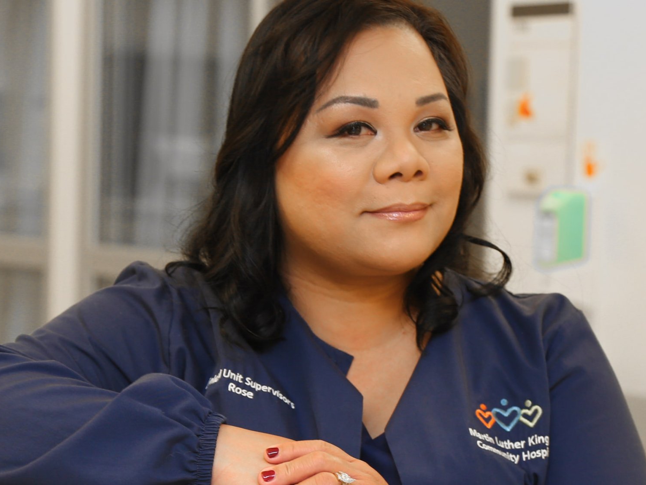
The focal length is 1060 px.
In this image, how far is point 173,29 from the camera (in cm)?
371

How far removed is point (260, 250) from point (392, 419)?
0.84 feet

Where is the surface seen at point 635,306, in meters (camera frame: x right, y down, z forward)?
(0.76, 0.16, 2.64)

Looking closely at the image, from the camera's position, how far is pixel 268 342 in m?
1.17

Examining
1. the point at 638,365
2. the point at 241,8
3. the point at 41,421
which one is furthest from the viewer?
the point at 241,8

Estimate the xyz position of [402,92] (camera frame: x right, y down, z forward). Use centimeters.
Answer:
(8, -16, 114)

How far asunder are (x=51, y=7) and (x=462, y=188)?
2.93m

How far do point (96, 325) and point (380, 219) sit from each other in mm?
337

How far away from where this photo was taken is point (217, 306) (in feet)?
3.96

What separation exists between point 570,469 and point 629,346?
5.34ft

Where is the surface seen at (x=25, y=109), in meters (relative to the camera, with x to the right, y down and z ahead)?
(-1.17, -0.52, 4.09)

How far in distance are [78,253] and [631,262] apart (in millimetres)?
2063

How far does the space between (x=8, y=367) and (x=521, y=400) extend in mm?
542

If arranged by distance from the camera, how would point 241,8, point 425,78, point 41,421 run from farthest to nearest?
point 241,8
point 425,78
point 41,421

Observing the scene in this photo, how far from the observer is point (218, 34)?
361 centimetres

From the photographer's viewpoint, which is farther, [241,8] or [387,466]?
[241,8]

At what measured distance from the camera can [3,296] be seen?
13.8 feet

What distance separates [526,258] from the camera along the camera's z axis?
9.08 feet

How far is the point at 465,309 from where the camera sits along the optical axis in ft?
4.09

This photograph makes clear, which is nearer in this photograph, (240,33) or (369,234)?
(369,234)

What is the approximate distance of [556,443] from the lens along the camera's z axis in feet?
3.75

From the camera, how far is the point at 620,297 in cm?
266

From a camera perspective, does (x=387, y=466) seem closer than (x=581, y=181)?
Yes
